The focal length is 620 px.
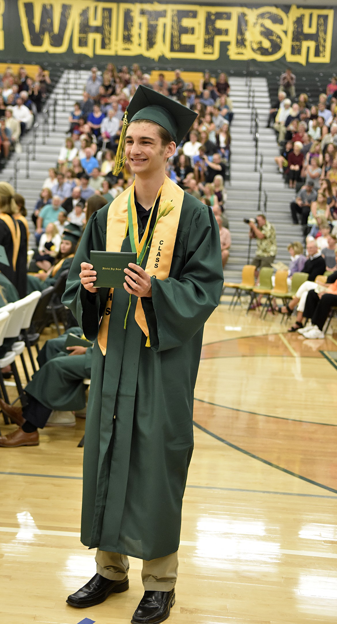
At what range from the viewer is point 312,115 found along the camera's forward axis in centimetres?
1756

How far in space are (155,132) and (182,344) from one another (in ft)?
2.65

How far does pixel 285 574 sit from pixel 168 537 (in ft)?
2.62

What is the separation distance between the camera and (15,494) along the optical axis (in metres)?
3.60

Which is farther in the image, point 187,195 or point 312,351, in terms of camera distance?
point 312,351

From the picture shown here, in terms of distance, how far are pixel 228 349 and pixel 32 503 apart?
496cm

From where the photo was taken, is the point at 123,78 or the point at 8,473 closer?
the point at 8,473

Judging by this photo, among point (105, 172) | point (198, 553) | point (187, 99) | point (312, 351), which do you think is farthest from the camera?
point (187, 99)

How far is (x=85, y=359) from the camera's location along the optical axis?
4.54 meters

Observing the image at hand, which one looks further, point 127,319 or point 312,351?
point 312,351

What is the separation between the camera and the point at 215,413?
17.8 feet

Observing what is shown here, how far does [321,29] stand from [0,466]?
71.2 feet

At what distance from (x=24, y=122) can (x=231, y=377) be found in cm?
1463

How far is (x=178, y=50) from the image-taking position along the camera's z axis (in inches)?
875

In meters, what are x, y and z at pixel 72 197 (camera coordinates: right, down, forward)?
(-2.24, -2.68, 14.55)

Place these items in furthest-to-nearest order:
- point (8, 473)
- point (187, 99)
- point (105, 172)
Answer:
point (187, 99) → point (105, 172) → point (8, 473)

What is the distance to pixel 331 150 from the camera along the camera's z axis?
14.7m

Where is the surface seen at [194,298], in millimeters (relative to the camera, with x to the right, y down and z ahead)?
(96, -48, 2295)

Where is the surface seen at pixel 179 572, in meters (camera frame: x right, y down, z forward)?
(0.05, 1.19, 2.85)

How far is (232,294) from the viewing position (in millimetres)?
13703

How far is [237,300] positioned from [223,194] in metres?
4.02

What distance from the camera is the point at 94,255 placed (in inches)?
87.6

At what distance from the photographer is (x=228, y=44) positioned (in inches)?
866
